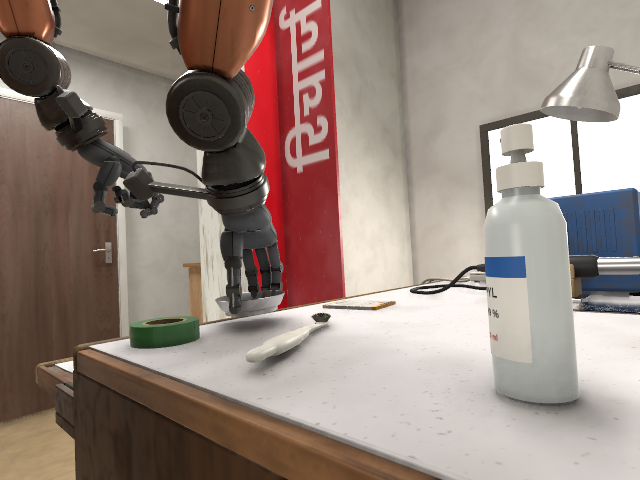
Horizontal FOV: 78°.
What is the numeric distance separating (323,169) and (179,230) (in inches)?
91.51

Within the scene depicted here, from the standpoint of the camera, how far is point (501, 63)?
1922mm

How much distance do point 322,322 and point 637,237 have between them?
441 mm

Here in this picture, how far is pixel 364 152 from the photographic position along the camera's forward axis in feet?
6.503

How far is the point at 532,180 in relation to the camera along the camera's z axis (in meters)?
0.192

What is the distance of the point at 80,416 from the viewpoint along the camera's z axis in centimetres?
36.1

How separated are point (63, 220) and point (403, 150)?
2283 millimetres

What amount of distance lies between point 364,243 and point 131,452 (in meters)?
1.693

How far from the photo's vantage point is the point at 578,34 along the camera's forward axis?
170.6 centimetres

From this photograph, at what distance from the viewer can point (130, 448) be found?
284 mm

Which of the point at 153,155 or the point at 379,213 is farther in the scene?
the point at 153,155

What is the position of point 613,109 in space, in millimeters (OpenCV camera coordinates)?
(537, -239, 717)

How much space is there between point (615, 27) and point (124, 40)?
2.906 meters

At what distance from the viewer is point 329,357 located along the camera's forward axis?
0.945 ft

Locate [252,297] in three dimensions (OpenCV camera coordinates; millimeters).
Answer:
(-84, 72, 491)

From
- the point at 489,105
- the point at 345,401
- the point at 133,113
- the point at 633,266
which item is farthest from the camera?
the point at 133,113

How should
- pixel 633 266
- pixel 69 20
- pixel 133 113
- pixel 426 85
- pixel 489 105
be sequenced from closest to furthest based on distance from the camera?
1. pixel 633 266
2. pixel 489 105
3. pixel 426 85
4. pixel 69 20
5. pixel 133 113

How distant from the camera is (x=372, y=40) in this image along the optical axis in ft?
6.900

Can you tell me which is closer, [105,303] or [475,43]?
[475,43]

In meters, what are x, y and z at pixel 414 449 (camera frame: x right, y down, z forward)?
(0.036, 0.079, 0.148)

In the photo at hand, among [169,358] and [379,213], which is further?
[379,213]

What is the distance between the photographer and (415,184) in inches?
88.32

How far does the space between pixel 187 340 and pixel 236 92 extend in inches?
8.87
